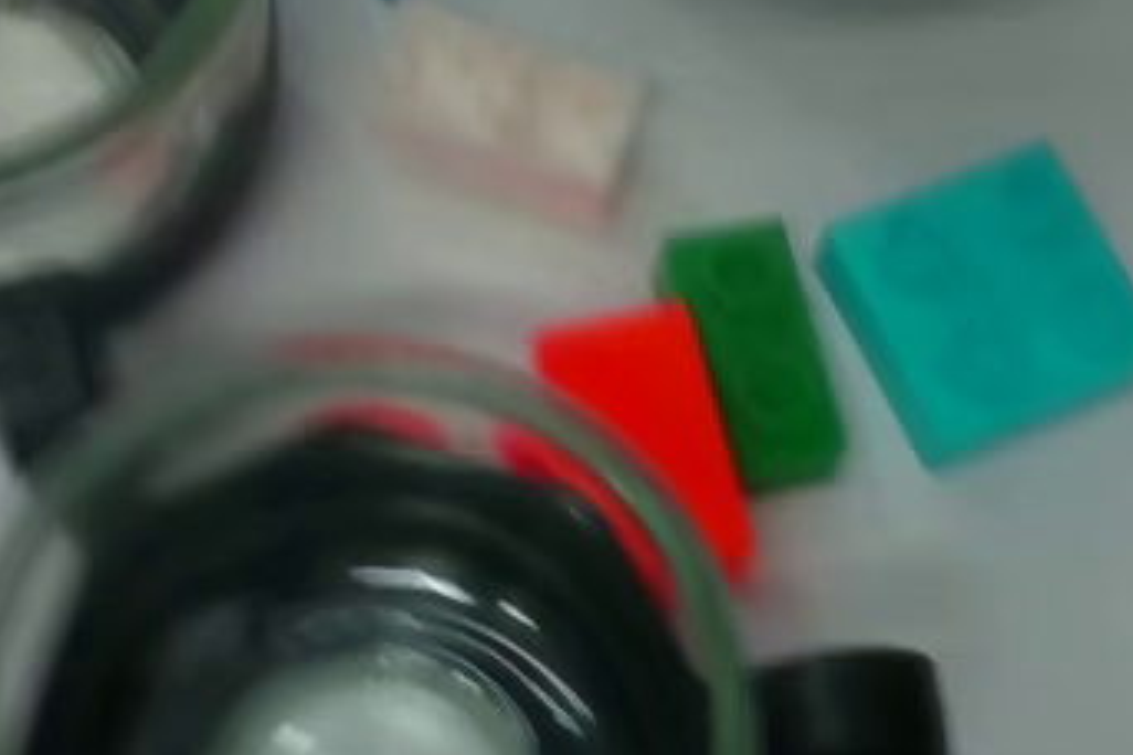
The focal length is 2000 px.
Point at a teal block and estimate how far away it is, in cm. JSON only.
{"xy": [985, 293], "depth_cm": 24.9}
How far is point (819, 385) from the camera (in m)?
0.24
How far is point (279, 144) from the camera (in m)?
0.26
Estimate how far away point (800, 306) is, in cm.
24.6
